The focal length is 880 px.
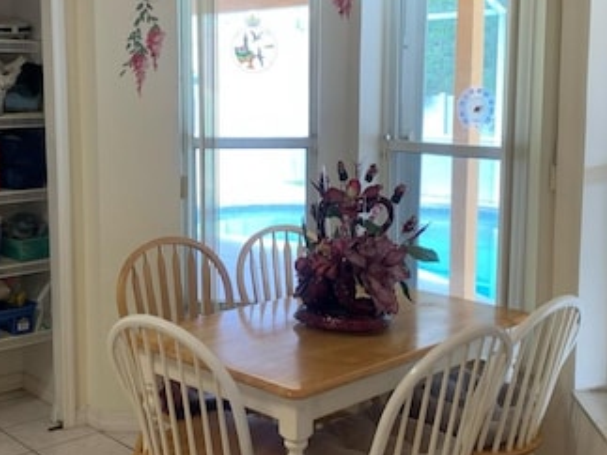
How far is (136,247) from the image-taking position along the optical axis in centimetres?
372

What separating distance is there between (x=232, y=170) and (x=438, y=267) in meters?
1.00

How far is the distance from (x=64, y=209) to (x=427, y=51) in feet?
5.39

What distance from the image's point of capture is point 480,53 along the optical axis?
3325mm

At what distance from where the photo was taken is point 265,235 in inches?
140

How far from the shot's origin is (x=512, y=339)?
2.36 m

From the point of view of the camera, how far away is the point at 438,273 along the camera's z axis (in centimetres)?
363

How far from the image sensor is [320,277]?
2.70m

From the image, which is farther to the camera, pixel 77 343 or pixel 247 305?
pixel 77 343

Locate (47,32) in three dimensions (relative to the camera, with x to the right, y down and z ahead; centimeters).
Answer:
(-106, -81, 356)

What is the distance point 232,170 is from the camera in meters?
3.89

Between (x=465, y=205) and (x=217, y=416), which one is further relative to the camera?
(x=465, y=205)

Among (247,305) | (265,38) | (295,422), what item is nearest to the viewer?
(295,422)

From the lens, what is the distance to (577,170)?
116 inches

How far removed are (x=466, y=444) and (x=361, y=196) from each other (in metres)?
0.78

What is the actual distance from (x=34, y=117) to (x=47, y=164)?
0.24m

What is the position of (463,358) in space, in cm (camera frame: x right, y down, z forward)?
(41, 33, 231)

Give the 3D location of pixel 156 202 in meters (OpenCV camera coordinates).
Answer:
(-0.63, -0.11, 3.72)

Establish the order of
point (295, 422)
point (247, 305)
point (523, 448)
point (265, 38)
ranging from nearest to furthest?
point (295, 422)
point (523, 448)
point (247, 305)
point (265, 38)

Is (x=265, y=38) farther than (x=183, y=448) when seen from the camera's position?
Yes

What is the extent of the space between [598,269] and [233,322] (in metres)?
1.22

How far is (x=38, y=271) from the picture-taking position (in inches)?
156

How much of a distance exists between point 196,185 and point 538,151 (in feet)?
4.83
